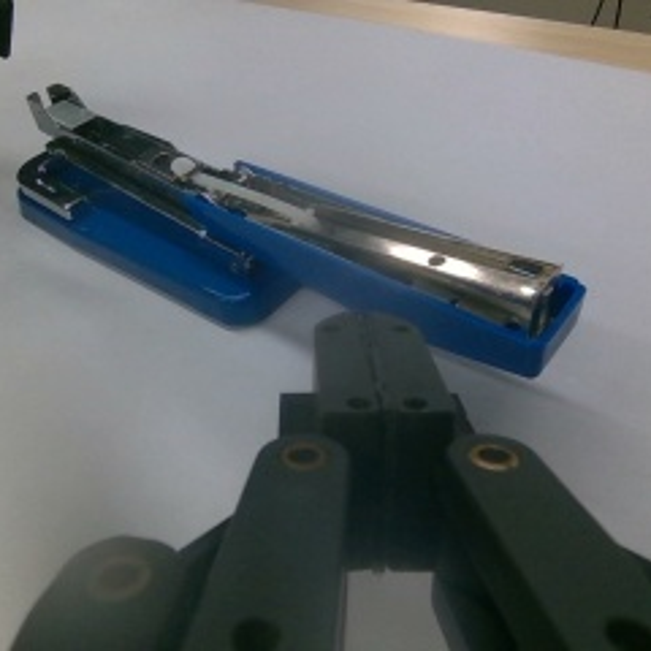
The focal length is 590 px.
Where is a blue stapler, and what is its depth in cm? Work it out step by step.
Pixel: (234, 237)
Opposite edges: (262, 318), (310, 185)
Apparent size = sqrt((310 - 262)^2 + (318 - 185)^2) = 141 px
Physical size ≈ 4.2 cm
Depth = focal length * physical size / apparent size = 590 * 4.2 / 141 = 17.6 cm
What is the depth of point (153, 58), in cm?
34.6
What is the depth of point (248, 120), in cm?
27.8
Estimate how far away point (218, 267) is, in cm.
18.5
